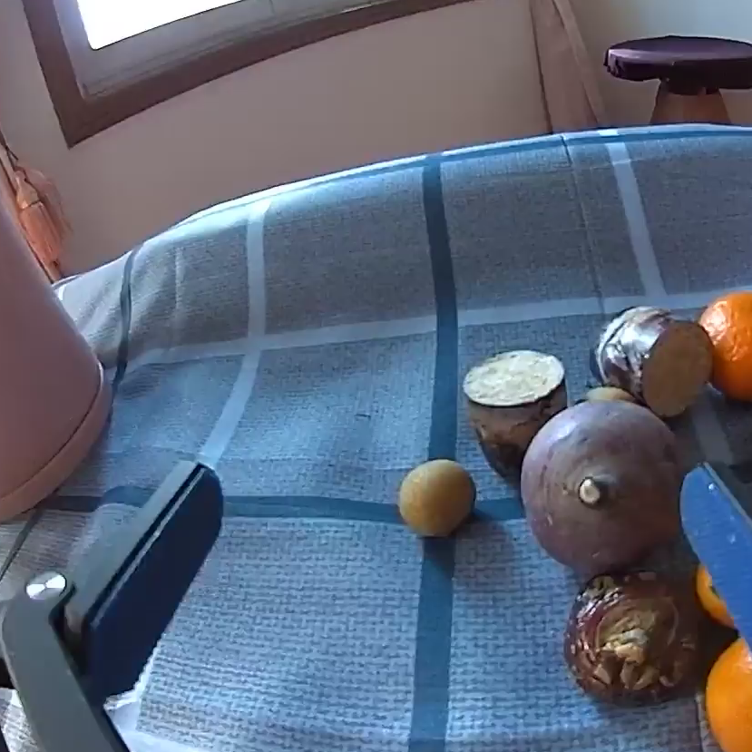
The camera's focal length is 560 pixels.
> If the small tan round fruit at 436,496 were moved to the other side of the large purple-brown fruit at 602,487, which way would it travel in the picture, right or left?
right
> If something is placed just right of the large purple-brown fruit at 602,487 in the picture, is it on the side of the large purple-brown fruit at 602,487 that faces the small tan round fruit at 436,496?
no
